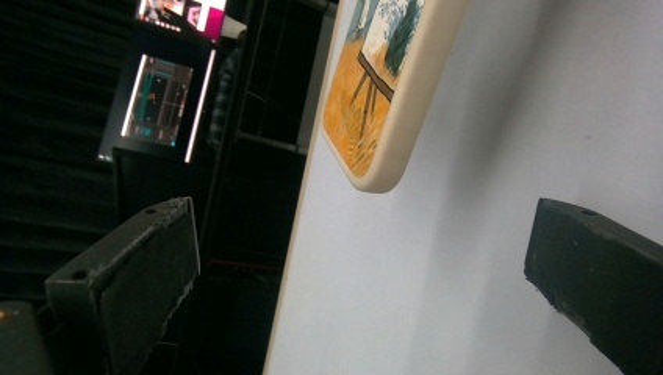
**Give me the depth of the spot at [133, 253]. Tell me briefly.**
Measured from the camera, the spot at [133, 253] is 6.6 centimetres away.

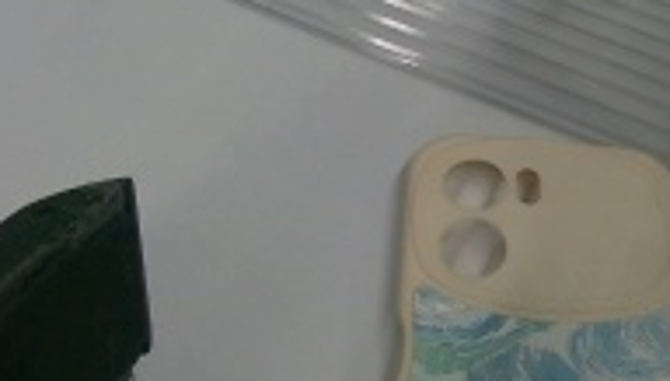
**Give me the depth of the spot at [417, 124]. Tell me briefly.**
Measured from the camera, the spot at [417, 124] is 24.4 centimetres away.

